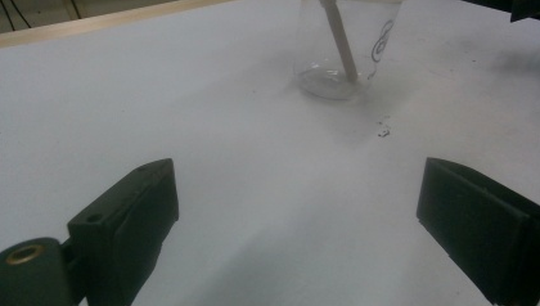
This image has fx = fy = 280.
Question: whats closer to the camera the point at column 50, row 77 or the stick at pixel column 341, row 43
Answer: the stick at pixel column 341, row 43

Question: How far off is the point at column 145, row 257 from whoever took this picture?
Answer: 2.9 in

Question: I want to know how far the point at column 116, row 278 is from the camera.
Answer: 2.4 in

